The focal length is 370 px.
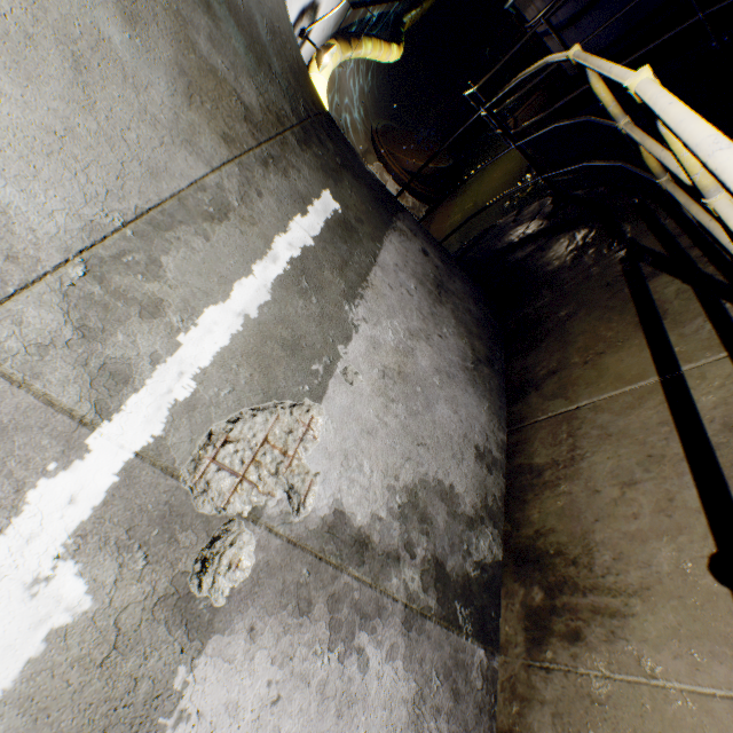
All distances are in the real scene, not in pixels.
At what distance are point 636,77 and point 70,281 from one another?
1.84m

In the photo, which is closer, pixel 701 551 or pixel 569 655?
pixel 701 551

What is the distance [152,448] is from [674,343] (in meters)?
2.40

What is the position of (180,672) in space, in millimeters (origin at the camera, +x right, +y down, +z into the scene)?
(-494, 814, 974)

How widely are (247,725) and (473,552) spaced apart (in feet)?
3.85

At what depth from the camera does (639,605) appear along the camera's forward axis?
1362mm

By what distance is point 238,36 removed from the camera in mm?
2055

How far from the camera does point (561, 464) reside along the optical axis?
1.98 m

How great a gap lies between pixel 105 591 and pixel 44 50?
1.66 m

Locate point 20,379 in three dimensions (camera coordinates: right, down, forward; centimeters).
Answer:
(-92, 4, 98)

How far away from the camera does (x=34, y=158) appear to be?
1125mm

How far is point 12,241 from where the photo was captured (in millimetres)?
1041

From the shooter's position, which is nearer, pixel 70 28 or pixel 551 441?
pixel 70 28

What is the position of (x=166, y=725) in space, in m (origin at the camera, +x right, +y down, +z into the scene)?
(-0.50, 0.90, 0.92)

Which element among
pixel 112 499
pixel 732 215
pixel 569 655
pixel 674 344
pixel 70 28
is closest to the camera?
pixel 112 499

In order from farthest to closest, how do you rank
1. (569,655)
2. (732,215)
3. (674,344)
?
(674,344) > (569,655) > (732,215)

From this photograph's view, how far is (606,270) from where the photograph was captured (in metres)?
2.65

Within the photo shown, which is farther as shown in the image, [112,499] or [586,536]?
[586,536]

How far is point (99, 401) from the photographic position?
108 cm

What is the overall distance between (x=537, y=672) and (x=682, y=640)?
1.81 ft

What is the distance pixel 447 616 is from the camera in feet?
5.13

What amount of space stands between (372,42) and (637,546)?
10035mm

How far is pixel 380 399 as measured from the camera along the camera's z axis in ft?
6.09
